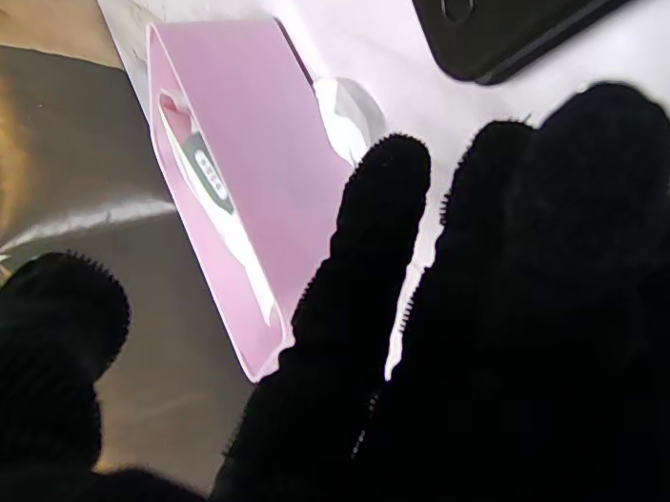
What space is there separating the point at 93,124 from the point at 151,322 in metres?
0.248

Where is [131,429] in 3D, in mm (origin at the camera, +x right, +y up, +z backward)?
(-182, -161, -490)

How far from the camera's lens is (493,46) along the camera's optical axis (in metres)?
0.126

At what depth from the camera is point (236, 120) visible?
0.741ft

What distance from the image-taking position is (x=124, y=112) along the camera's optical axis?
0.635 meters

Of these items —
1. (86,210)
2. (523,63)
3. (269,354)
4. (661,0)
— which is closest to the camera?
(661,0)

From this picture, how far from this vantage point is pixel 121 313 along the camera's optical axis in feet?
0.402

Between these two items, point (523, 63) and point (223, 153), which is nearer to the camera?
point (523, 63)

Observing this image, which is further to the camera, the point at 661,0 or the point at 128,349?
the point at 128,349

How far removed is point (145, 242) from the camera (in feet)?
1.875

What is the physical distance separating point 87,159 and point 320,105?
44.3 cm

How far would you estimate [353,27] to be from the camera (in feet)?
0.694

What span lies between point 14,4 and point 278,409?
723 millimetres

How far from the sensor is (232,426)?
0.521m

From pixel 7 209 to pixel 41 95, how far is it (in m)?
0.151

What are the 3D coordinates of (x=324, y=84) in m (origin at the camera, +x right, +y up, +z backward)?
(-0.004, 0.077, -0.237)

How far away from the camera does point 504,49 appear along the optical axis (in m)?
0.124
